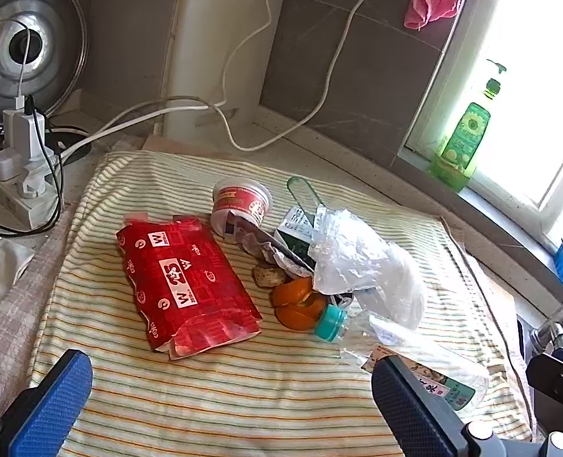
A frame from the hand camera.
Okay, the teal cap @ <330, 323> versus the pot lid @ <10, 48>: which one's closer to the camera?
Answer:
teal cap
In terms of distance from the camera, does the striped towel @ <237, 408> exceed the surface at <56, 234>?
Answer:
No.
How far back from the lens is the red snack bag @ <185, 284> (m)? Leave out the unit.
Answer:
0.288
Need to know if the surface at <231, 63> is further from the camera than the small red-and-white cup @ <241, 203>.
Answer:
Yes.
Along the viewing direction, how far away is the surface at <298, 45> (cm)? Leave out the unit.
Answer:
65.5
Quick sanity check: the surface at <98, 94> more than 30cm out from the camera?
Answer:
Yes.
